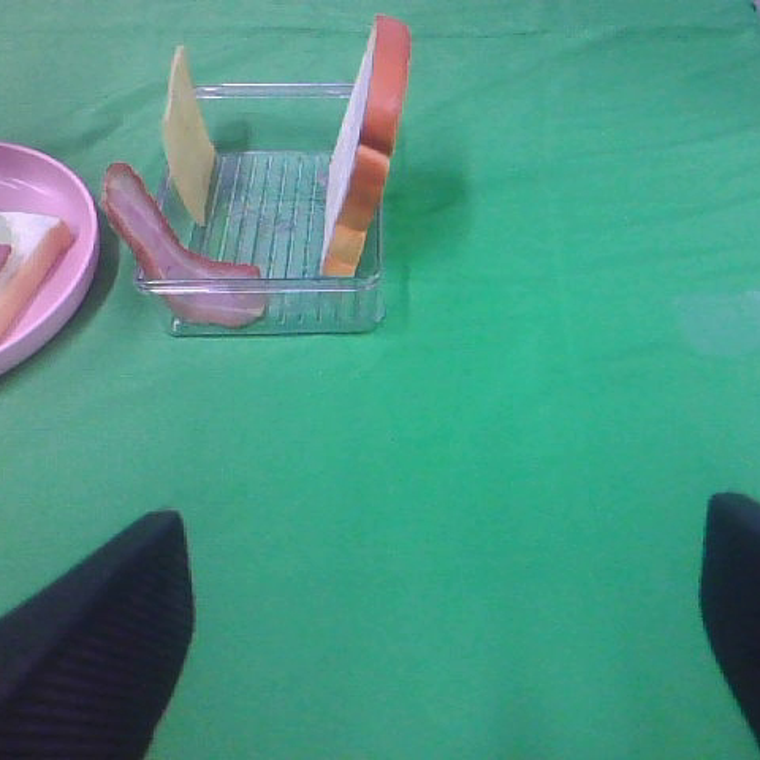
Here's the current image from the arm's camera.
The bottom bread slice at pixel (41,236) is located 43.7 cm from the end effector's fingertips.
